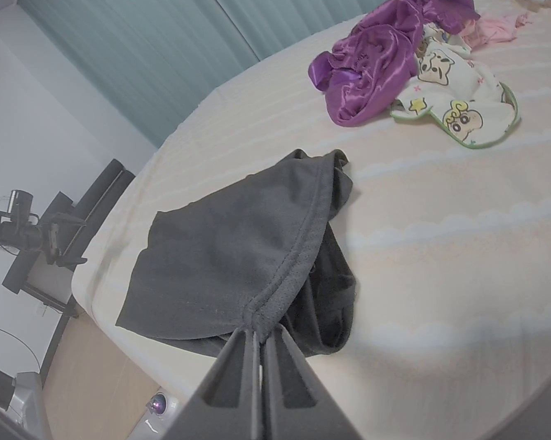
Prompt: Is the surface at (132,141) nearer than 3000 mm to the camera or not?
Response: Yes.

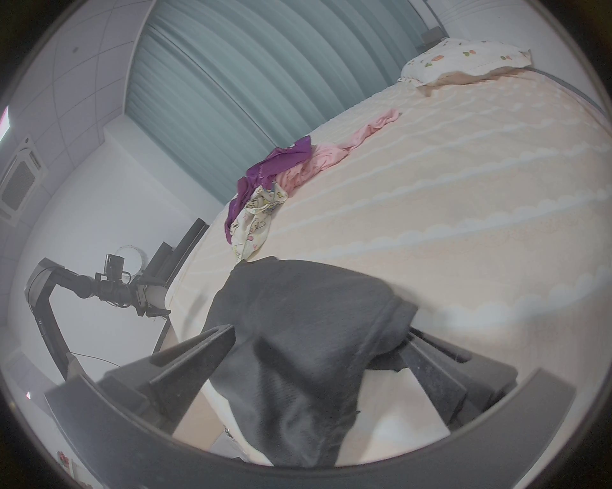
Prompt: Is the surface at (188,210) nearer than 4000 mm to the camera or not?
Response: Yes.

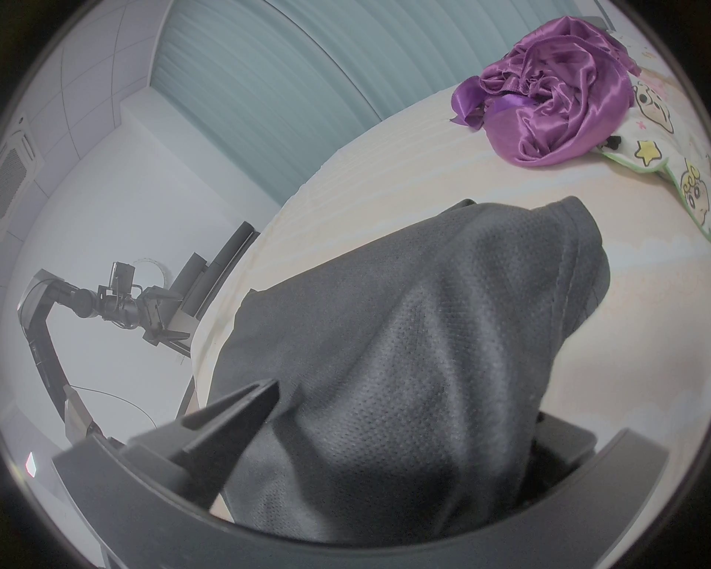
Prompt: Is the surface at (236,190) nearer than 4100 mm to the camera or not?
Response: Yes.

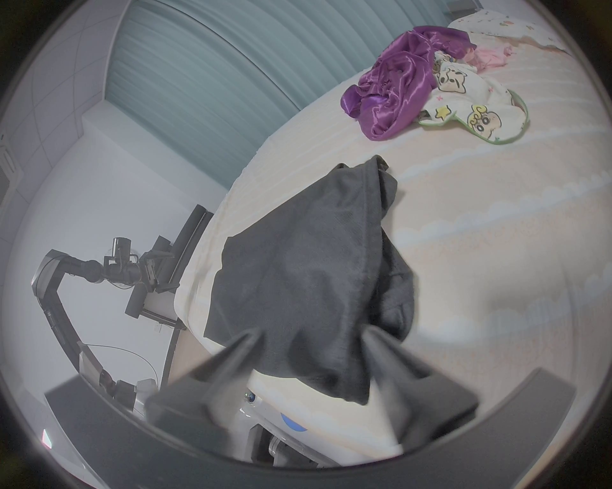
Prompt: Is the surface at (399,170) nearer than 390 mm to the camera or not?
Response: Yes.

